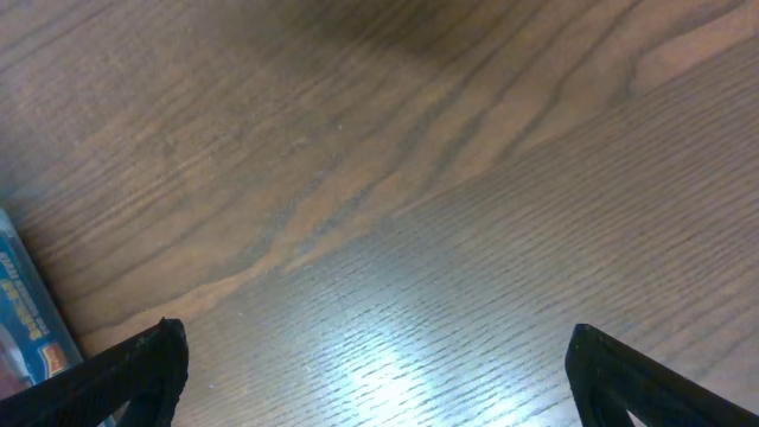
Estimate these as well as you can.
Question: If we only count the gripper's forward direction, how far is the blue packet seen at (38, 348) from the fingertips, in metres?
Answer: 0.107

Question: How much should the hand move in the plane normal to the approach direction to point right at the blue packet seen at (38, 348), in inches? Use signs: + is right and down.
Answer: (-8.3, 4.1)

